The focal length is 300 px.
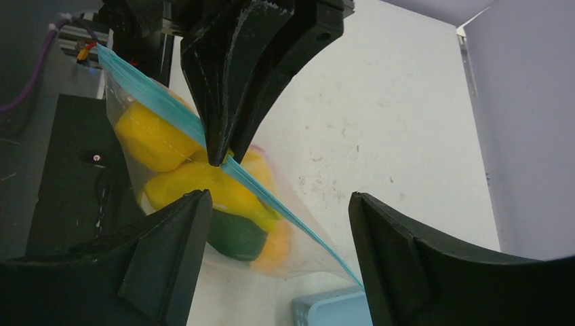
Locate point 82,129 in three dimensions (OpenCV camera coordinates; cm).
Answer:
(-27.6, -4.5, 39.6)

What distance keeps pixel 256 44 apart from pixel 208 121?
0.074 metres

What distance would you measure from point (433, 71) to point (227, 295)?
675 millimetres

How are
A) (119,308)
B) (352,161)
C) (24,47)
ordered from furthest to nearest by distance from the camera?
(352,161)
(24,47)
(119,308)

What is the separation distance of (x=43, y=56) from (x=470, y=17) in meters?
0.957

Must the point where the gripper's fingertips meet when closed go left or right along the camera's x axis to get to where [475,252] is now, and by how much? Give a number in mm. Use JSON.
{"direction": "right", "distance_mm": 51}

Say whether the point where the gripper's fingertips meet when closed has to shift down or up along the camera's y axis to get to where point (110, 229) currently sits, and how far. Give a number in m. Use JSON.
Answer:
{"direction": "down", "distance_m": 0.068}

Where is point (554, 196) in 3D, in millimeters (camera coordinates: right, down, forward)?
(546, 69, 589)

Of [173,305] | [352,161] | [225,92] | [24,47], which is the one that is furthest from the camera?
[352,161]

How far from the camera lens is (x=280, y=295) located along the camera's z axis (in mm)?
439

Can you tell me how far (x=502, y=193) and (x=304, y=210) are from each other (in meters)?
0.523

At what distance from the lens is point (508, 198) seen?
67.3 centimetres

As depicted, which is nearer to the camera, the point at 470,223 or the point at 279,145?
the point at 279,145

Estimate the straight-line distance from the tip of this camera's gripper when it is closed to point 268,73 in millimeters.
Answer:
74

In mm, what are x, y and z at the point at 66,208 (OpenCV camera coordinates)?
(-276, 57, 367)

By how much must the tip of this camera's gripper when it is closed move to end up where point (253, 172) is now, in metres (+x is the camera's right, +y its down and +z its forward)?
(-0.022, -0.011, 0.083)

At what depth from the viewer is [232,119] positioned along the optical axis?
0.184 m

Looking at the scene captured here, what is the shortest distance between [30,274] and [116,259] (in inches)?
0.96

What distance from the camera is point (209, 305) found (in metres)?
0.401

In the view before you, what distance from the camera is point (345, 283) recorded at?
48.4cm

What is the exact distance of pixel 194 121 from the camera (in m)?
0.215

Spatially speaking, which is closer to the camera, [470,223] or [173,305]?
[173,305]

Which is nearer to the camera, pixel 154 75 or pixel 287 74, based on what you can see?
pixel 287 74

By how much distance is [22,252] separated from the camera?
34.2 cm

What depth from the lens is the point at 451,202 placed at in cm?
62.1

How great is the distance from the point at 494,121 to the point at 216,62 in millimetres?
775

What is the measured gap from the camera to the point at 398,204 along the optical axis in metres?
0.566
